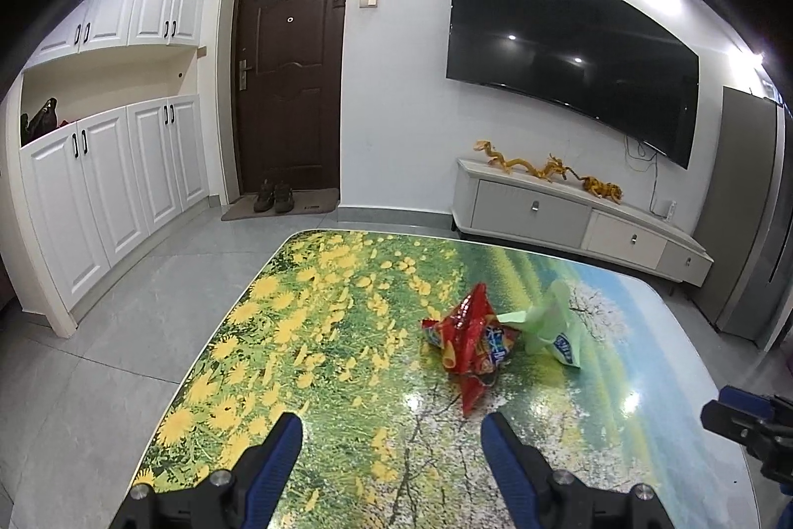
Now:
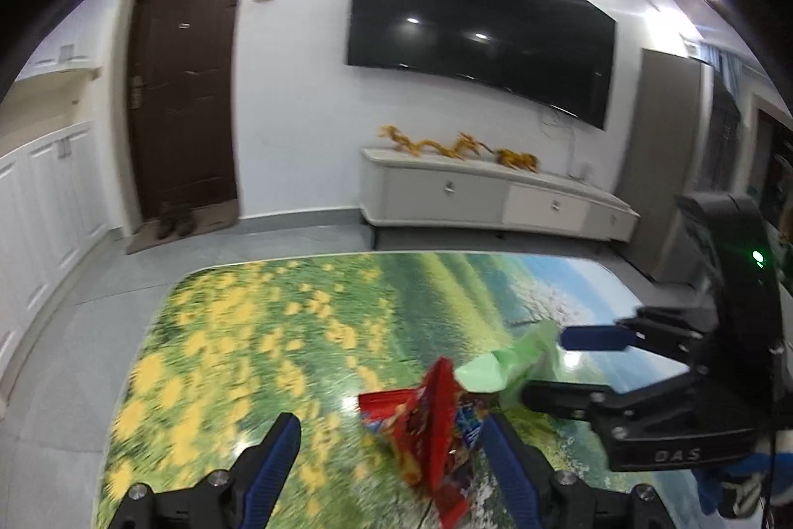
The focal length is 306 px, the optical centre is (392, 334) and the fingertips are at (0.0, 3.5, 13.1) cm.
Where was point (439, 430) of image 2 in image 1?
[472, 330]
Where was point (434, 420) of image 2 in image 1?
[470, 322]
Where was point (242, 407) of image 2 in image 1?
[338, 315]
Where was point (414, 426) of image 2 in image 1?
[456, 323]
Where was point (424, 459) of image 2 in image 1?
[459, 350]
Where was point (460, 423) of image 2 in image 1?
[491, 344]
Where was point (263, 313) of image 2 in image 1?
[363, 264]
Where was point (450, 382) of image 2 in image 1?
[484, 299]
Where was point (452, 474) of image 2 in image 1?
[478, 375]
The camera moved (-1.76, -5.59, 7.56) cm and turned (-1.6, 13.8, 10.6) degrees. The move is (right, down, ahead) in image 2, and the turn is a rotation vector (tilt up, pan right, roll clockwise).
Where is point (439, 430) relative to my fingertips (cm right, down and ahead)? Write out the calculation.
Same point in image 1: (472, 330)
Lens distortion: small
Corrected for the turn = (472, 330) rotated by (1.6, -13.8, -10.6) degrees = (394, 314)
Parallax in y = 314 − 430 = -116 px
Pixels from centre = 314 − 334 = -20 px
Depth = (focal length × move down − pixels from centre × move ahead) ÷ parallax = (306 × (-5.59) − (-20) × 7.56) ÷ (-116) = (-1710.54 − (-151.2)) ÷ (-116) = -1559.34 ÷ (-116) = 13.4 cm
Right of the camera ≈ 2.1 cm
Down from the camera ≈ 4.4 cm
Offset = (right, down, depth) − fingertips = (2.1, 4.4, 13.4) − (0.0, 3.5, 13.1) = (2.1, 0.9, 0.3) cm
Would the fingertips close on that exact spot? maybe
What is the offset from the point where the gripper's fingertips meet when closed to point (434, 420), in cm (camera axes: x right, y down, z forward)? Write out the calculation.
Same point in image 1: (470, 322)
Lens distortion: small
Corrected for the turn = (470, 322) rotated by (1.6, -13.8, -10.6) degrees = (391, 307)
Parallax in y = 307 − 420 = -113 px
Pixels from centre = 307 − 334 = -27 px
Depth = (focal length × move down − pixels from centre × move ahead) ÷ parallax = (306 × (-5.59) − (-27) × 7.56) ÷ (-113) = (-1710.54 − (-204.12)) ÷ (-113) = -1506.42 ÷ (-113) = 13.3 cm
Right of the camera = (x − centre x) × depth ÷ focal length = (434 − 392) × 13.3 ÷ 306 = 1.8 cm
Down from the camera = (y − centre y) × depth ÷ focal length = (420 − 334) × 13.3 ÷ 306 = 3.7 cm
Offset = (right, down, depth) − fingertips = (1.8, 3.7, 13.3) − (0.0, 3.5, 13.1) = (1.8, 0.2, 0.2) cm
Would the fingertips close on that exact spot? yes
